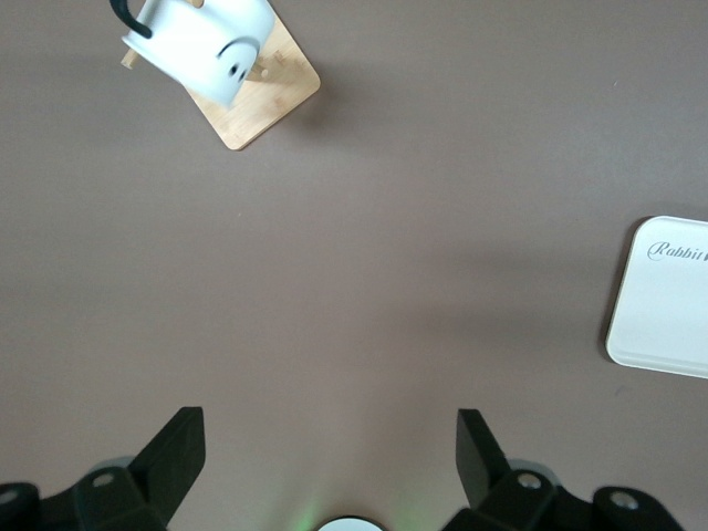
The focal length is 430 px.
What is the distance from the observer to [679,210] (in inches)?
23.31

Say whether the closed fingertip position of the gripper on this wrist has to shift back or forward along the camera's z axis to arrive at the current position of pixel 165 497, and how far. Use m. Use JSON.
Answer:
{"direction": "back", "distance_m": 0.041}

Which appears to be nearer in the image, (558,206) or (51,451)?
(558,206)

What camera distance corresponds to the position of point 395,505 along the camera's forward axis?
702 mm

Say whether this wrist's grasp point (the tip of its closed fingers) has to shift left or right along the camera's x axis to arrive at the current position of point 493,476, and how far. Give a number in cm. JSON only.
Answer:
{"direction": "right", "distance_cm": 4.7}

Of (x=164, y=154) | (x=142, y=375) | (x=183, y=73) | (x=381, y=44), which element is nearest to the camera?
(x=183, y=73)

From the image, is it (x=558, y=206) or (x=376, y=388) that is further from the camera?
(x=376, y=388)

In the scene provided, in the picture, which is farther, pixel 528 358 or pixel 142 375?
pixel 142 375

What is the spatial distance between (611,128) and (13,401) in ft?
3.327

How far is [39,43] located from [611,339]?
0.924 metres

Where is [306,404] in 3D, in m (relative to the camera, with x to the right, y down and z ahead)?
(-0.080, 0.212, 0.679)

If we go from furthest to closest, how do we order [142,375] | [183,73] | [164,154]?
[142,375] > [164,154] > [183,73]

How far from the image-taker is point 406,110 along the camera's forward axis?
591 millimetres

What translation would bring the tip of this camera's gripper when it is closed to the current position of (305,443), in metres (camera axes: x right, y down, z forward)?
(-0.073, 0.217, 0.527)

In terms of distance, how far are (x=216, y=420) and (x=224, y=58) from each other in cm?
56.4

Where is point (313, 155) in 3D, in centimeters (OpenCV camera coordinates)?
(-6.2, -16.3, 60.9)

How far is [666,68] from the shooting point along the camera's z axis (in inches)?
22.08

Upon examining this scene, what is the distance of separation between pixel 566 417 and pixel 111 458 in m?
0.747

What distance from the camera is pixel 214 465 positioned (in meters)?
0.708

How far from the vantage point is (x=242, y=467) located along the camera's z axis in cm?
70.6

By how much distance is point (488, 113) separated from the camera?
58.5 cm

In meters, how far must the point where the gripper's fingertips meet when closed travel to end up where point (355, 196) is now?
0.482

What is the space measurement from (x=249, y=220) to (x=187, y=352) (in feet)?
0.769

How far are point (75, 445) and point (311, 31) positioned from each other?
0.758 m

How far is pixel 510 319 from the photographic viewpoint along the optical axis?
2.081ft

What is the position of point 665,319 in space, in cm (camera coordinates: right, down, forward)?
(44.6, 7.1, 61.6)

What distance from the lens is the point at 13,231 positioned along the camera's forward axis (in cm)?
65.6
